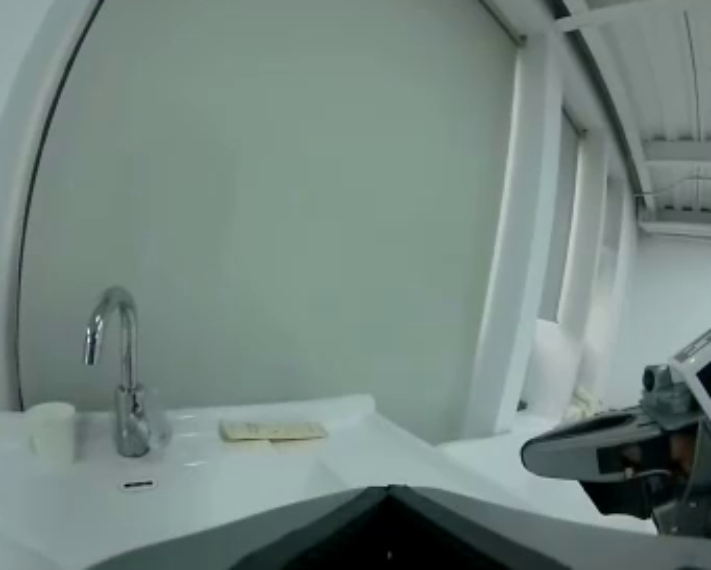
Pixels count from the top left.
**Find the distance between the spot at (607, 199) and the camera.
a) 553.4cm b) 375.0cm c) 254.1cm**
c

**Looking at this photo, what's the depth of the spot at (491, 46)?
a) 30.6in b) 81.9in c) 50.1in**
c

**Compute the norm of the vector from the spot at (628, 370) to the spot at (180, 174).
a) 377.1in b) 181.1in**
b

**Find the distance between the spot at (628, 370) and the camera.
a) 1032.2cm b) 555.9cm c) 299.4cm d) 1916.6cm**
c

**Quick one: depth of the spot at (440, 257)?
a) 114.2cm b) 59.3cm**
a

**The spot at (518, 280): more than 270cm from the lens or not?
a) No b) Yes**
a

